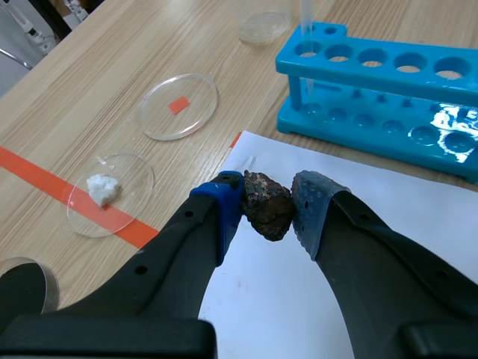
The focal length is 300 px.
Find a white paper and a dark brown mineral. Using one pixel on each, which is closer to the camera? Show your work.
White paper: at (403, 202), depth ≈ 20.4 cm
Dark brown mineral: at (268, 206), depth ≈ 13.0 cm
Compare the depths: 13.0 < 20.4
Answer: dark brown mineral
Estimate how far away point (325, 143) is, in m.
0.248
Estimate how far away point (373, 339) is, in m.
0.087
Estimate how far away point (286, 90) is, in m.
0.289
